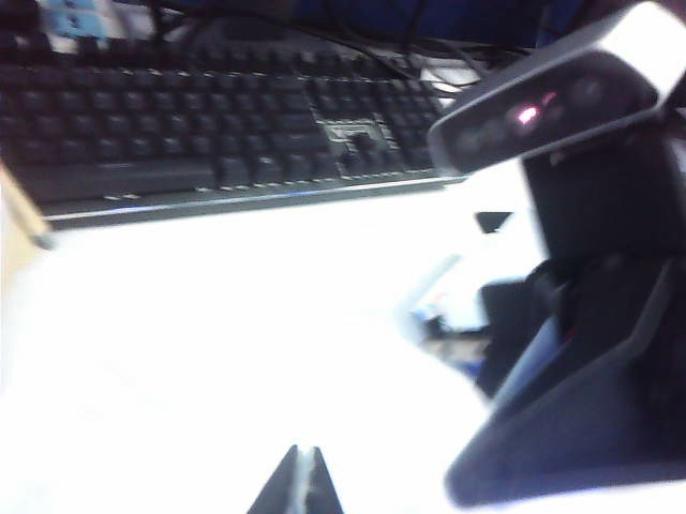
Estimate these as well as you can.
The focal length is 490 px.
the spot at [465, 160] camera depth (millimetres) ... 166
the spot at [307, 469] depth (from camera) (millimetres) ... 94
the spot at [172, 411] camera distance (millimetres) ... 260
3D distance between the spot at [465, 160] and the spot at [172, 411] (millimetres) ... 200
